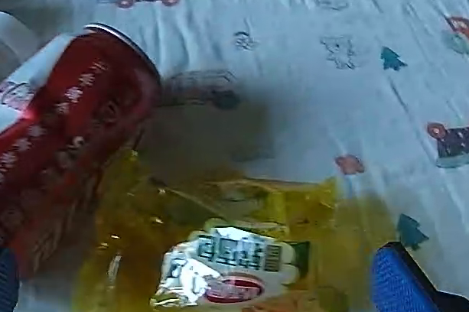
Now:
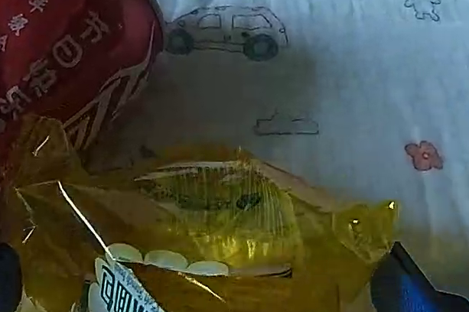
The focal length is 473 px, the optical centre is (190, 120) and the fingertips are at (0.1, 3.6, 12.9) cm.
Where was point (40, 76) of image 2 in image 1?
[94, 129]
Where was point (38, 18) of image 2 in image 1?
[88, 90]
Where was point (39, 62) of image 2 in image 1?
[91, 119]
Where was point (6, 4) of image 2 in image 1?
[62, 80]
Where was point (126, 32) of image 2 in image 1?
[143, 96]
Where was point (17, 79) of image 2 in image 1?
[79, 131]
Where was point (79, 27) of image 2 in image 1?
[115, 94]
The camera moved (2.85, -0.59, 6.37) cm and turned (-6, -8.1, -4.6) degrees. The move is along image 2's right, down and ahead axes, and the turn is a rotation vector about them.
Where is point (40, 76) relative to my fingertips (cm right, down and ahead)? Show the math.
Same point in image 1: (94, 129)
Lens distortion: small
With the camera's turn undone = (94, 129) rotated by (6, 8.1, 4.6) degrees = (163, 75)
Shift in x = 163 - 40 = 123 px
Pixels from centre = 163 - 190 = -27 px
Depth = (focal length * move right - pixels from centre * move ahead) / shift = (473 * 2.85 - (-27) * 6.37) / 123 = (1348.05 - (-171.99)) / 123 = 1520.04 / 123 = 12.4 cm
Right of the camera ≈ -4.1 cm
Down from the camera ≈ -1.2 cm
From the fingertips = (right, down, depth) - fingertips = (-4.1, -1.2, 12.4) - (0.1, 3.6, 12.9) = (-4.2, -4.8, -0.5) cm
Between the fingers? no
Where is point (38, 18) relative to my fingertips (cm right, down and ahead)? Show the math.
Same point in image 1: (88, 90)
Lens distortion: significant, but it mostly cancels in the depth
With the camera's turn undone = (88, 90) rotated by (6, 8.1, 4.6) degrees = (160, 35)
Shift in x = 160 - 38 = 122 px
Pixels from centre = 160 - 190 = -30 px
Depth = (focal length * move right - pixels from centre * move ahead) / shift = (473 * 2.85 - (-30) * 6.37) / 122 = (1348.05 - (-191.1)) / 122 = 1539.15 / 122 = 12.6 cm
Right of the camera ≈ -4.3 cm
Down from the camera ≈ -2.9 cm
From the fingertips = (right, down, depth) - fingertips = (-4.3, -2.9, 12.6) - (0.1, 3.6, 12.9) = (-4.4, -6.5, -0.3) cm
Between the fingers? no
